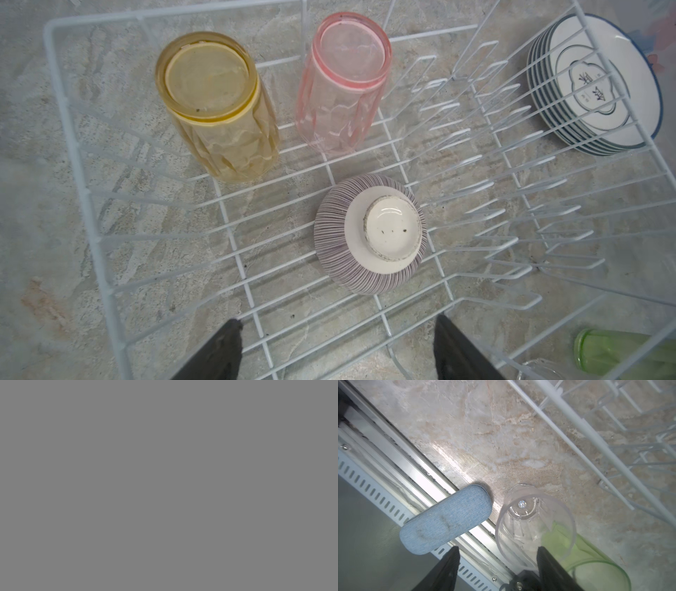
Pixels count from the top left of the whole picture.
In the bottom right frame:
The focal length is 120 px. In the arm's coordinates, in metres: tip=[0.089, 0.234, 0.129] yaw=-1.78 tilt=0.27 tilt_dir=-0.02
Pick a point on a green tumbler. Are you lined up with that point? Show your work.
Green tumbler: at (585, 555)
Going straight down, the gripper lands at: (500, 501)
Offset right in the picture ≈ 0.099 m
Offset up in the picture ≈ -0.032 m
Picture right, in the arm's axes = (cos(yaw), sin(yaw)) = (cos(-1.78), sin(-1.78)) = (-0.208, -0.978)
Picture up, in the arm's axes = (-sin(yaw), cos(yaw)) = (0.978, -0.208)
Move = offset right * picture right + offset up * picture up = 0.099 * (-0.208, -0.978) + (-0.032) * (0.978, -0.208) = (-0.052, -0.090) m
New position = tip + move = (0.089, 0.234) + (-0.052, -0.090) = (0.037, 0.144) m
Length of the move = sqrt((-0.052)^2 + (-0.090)^2) = 0.104 m
Lined up (within 0.02 m)? 0.104 >= 0.02, so no
